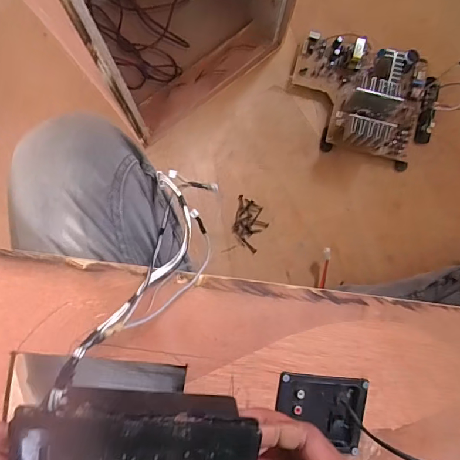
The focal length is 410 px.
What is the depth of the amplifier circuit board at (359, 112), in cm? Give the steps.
Edge pixels: (289, 79), (434, 117)
Physical span: about 21.4 cm
Span in the image = sqrt((434 - 289)^2 + (117 - 79)^2) = 150 px
Distance = focal length * physical span / span in the image = 410 * 21.4 / 150 = 58.5 cm
